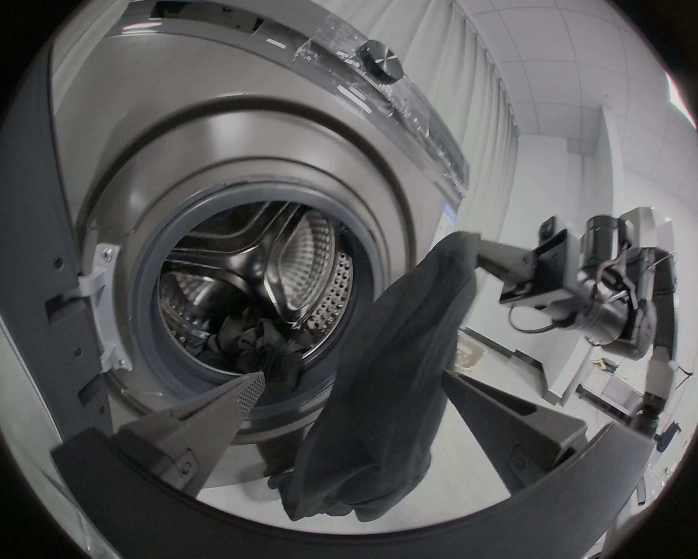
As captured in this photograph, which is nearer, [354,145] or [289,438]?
[354,145]

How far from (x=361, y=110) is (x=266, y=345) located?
1.253 feet

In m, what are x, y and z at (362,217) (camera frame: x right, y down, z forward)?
(0.017, -0.074, 0.221)

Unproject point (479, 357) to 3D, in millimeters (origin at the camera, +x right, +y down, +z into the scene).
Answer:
(567, 338, 680)

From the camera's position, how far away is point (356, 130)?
164 millimetres

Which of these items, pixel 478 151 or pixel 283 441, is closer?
pixel 283 441

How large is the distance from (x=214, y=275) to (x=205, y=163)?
13.71 inches

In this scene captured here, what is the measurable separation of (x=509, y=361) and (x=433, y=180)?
7.857 ft

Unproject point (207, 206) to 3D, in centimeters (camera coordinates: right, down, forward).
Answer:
(-11.3, -5.8, 12.4)

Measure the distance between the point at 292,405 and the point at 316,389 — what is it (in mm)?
49

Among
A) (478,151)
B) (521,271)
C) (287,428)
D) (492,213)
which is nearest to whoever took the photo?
(521,271)

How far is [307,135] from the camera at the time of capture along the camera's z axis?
5.89 inches

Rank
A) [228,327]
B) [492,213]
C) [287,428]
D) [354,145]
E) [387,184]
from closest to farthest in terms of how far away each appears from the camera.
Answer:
1. [354,145]
2. [387,184]
3. [287,428]
4. [228,327]
5. [492,213]

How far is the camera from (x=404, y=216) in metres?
0.26

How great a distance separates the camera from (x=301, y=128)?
0.14 metres

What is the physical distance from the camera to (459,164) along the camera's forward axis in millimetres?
285

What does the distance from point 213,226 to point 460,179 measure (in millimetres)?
505

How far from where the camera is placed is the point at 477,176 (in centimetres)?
112.0

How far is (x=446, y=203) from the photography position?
0.994 ft

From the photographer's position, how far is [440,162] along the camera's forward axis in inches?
9.69

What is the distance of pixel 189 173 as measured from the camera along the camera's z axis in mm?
110

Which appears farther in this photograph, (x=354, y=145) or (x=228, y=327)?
(x=228, y=327)

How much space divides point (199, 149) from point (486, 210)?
192.9 cm
